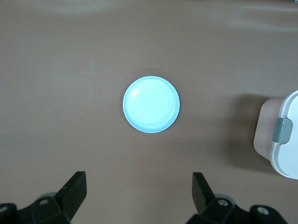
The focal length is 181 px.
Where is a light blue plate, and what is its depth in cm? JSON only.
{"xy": [151, 104], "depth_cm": 60.4}
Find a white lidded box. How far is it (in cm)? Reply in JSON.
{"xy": [287, 140], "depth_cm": 45.6}
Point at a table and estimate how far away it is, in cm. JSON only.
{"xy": [140, 187], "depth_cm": 63.1}
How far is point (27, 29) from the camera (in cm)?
59.1
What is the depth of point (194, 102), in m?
0.608
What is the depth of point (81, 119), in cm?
61.3
